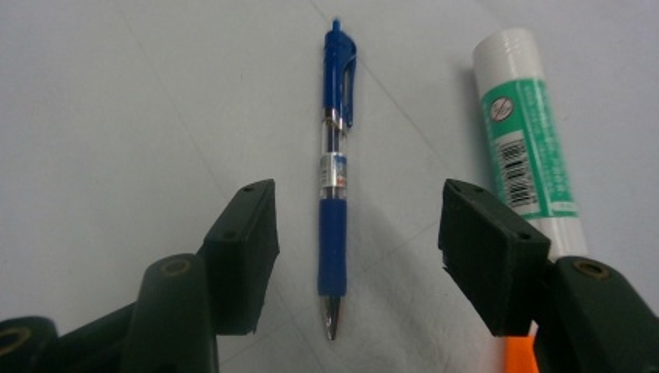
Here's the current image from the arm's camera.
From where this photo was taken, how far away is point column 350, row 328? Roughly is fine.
14cm
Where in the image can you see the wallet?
can't see any wallet
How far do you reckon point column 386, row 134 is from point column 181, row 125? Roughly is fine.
10cm
